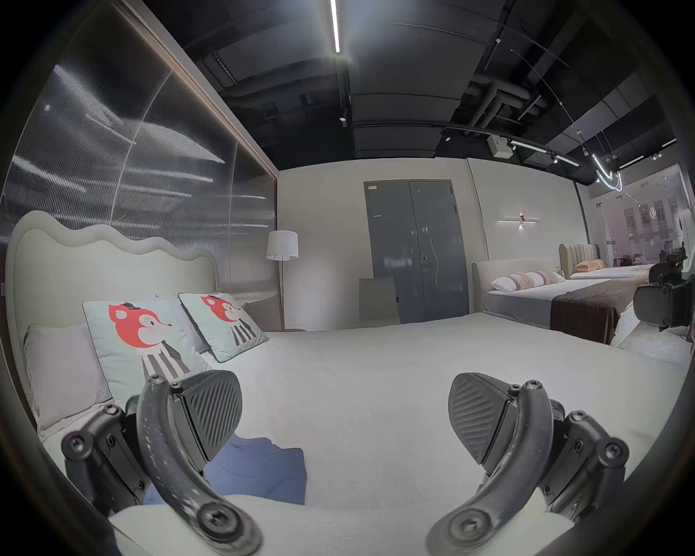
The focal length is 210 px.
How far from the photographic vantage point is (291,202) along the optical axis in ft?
9.727

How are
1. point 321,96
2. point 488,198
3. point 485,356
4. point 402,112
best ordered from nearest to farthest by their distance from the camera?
1. point 485,356
2. point 402,112
3. point 321,96
4. point 488,198

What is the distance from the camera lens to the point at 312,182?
296.2 cm

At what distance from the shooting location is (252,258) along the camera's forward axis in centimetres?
220.0

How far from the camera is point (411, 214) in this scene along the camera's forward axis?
2.877 meters

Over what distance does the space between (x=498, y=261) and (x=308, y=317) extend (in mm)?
2966

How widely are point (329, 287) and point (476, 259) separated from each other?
2.302m

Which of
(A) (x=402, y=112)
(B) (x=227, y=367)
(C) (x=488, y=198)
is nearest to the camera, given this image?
(B) (x=227, y=367)

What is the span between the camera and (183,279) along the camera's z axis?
1.041 m

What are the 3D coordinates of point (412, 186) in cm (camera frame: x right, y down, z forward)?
(99.3, -141.5, 288.7)

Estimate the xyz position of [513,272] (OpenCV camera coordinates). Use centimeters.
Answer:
(251.2, -7.5, 248.6)

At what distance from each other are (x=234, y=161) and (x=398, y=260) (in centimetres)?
245.9

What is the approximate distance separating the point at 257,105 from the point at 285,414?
3.825 m

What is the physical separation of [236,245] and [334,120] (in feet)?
9.198

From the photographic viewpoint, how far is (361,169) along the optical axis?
2.925m

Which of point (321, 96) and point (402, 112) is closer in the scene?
point (402, 112)

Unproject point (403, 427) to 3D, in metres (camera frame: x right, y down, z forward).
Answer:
(0.111, 0.298, 0.330)

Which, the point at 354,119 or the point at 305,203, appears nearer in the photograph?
the point at 354,119

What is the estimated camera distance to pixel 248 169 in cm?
212.6

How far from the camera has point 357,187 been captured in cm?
292.3

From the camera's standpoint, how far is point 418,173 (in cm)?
288.7

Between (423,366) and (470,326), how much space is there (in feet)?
1.832

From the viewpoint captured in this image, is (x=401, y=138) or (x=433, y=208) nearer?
(x=401, y=138)
